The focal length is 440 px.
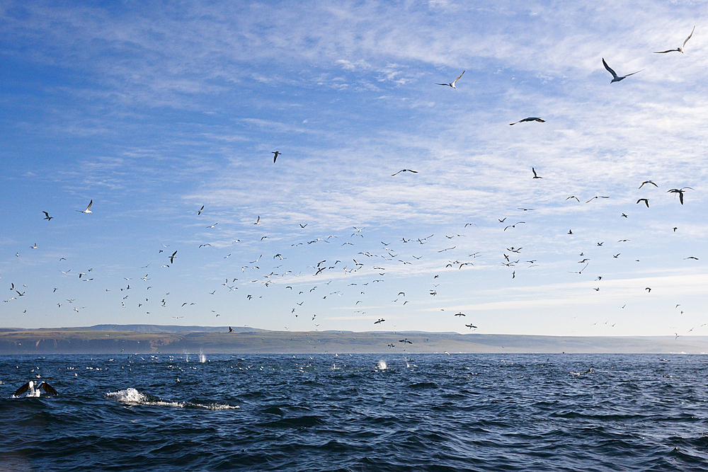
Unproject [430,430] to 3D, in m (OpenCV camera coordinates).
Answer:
(3.42, 8.74, 19.66)

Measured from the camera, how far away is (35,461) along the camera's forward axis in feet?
45.9

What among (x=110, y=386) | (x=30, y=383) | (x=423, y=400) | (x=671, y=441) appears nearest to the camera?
(x=671, y=441)

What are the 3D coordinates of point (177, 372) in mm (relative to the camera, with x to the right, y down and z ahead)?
(-23627, 18277, 58562)

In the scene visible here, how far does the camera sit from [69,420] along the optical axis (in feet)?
66.1

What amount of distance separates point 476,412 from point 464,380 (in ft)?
73.8

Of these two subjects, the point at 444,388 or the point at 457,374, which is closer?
the point at 444,388

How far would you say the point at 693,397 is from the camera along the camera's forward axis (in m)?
31.0

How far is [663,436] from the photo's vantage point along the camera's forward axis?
58.8 feet

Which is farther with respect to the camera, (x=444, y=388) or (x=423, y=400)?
(x=444, y=388)

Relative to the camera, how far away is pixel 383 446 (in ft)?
54.3

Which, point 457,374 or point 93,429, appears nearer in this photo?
point 93,429

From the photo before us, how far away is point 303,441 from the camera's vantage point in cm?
1736

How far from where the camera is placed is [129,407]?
24344 mm

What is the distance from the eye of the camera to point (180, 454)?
1501cm

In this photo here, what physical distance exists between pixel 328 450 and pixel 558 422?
480 inches

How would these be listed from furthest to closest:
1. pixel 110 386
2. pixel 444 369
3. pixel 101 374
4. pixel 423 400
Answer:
pixel 444 369 → pixel 101 374 → pixel 110 386 → pixel 423 400

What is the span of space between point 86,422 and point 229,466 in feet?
33.4

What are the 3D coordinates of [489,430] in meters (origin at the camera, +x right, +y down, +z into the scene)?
(6.14, 8.81, 19.81)

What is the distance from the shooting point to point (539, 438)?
18094 millimetres

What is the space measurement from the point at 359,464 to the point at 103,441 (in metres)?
9.96

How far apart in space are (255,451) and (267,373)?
43.0 meters

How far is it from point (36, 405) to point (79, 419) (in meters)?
4.57
